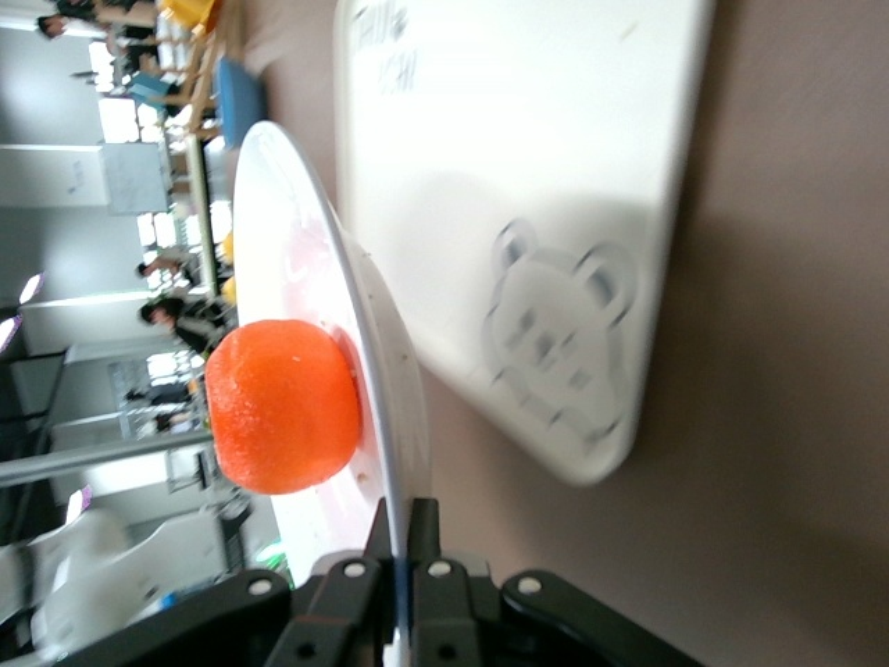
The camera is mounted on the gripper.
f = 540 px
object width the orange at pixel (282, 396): 2.2 inches
